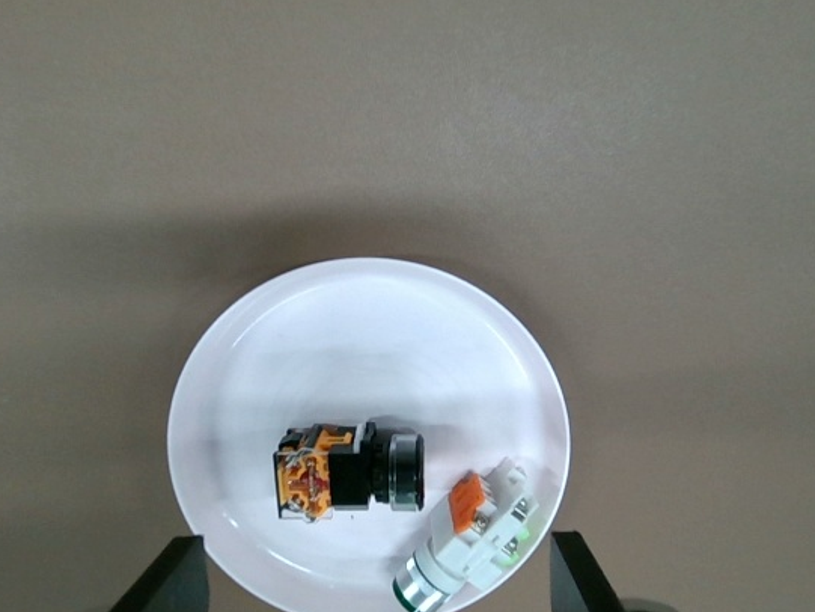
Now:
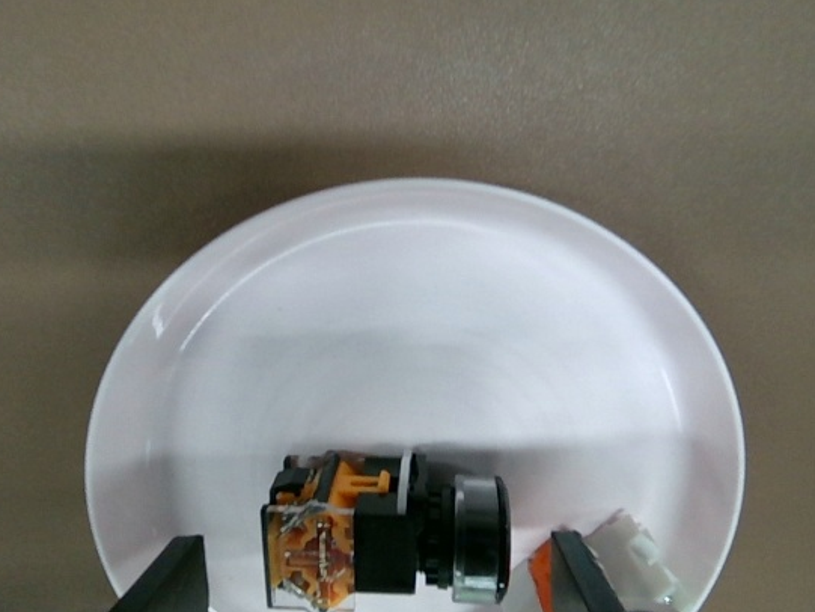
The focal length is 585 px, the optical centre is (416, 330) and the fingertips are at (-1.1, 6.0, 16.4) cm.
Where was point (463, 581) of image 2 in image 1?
[395, 496]
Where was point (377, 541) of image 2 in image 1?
[343, 472]
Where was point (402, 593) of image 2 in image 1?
[360, 505]
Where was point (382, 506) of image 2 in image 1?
[345, 449]
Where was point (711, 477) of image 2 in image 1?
[553, 430]
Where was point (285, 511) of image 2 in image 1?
[288, 455]
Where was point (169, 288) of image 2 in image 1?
[215, 327]
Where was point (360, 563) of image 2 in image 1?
[334, 486]
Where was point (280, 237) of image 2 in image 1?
[282, 292]
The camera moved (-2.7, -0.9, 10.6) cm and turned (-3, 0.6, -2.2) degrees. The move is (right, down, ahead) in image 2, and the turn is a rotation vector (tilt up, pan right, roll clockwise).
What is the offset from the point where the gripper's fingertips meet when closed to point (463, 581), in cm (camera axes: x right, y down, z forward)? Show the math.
Match in image 1: (395, 496)
Lens distortion: small
Without the rotation = (395, 496) rotated by (3, -0.6, 2.2) degrees = (383, 462)
Disparity in y = 462 - 581 = -119 px
Pixels from centre = 462 - 330 = 132 px
Depth = (focal length * move down - pixels from centre * move ahead) / disparity = (585 * (-0.9) - 132 * 10.6) / (-119) = (-526.5 - 1399.2) / (-119) = -1925.7 / (-119) = 16.2 cm
Right of the camera = (x - centre x) * depth / focal length = (463 - 416) * 16.2 / 585 = 1.3 cm
Down from the camera = (y - centre y) * depth / focal length = (581 - 330) * 16.2 / 585 = 7.0 cm
From the fingertips = (right, down, depth) - fingertips = (1.3, 7.0, 16.2) - (-1.1, 6.0, 16.4) = (2.4, 1.0, -0.2) cm
Would the fingertips close on that exact spot? maybe
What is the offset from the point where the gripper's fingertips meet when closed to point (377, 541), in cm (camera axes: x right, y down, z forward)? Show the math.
Match in image 1: (343, 472)
Lens distortion: small
Without the rotation = (343, 472) rotated by (3, -0.6, 2.2) degrees = (333, 437)
Disparity in y = 437 - 541 = -104 px
Pixels from centre = 437 - 330 = 107 px
Depth = (focal length * move down - pixels from centre * move ahead) / disparity = (585 * (-0.9) - 107 * 10.6) / (-104) = (-526.5 - 1134.2) / (-104) = -1660.7 / (-104) = 16.0 cm
Right of the camera = (x - centre x) * depth / focal length = (377 - 416) * 16.0 / 585 = -1.1 cm
Down from the camera = (y - centre y) * depth / focal length = (541 - 330) * 16.0 / 585 = 5.8 cm
From the fingertips = (right, down, depth) - fingertips = (-1.1, 5.8, 16.0) - (-1.1, 6.0, 16.4) = (0.0, -0.2, -0.4) cm
Would the fingertips close on that exact spot? yes
